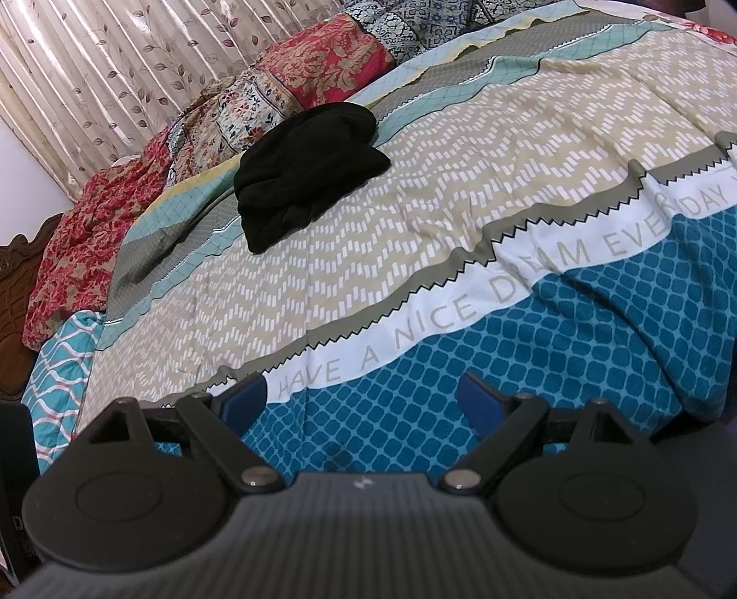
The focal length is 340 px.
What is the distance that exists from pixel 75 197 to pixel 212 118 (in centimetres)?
99.0

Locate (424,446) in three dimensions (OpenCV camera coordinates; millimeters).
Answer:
(34, 80, 169)

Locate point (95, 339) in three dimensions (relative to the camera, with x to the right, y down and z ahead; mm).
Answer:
(-685, 113, 695)

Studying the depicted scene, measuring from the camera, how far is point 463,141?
1.027 ft

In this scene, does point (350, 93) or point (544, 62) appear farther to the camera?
point (350, 93)

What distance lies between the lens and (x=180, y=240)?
2.359 feet

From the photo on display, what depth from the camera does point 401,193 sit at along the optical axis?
32.2 centimetres

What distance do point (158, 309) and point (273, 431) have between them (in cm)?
43.8

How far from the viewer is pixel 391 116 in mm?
457

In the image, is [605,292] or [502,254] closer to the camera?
[605,292]

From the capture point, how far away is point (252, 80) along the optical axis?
0.69 m

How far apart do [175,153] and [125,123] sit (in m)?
0.56

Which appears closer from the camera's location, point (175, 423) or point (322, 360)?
point (175, 423)

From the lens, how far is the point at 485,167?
26.8cm

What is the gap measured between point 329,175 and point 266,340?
205 mm

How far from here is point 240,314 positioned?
1.230 feet

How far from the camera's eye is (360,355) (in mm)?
241
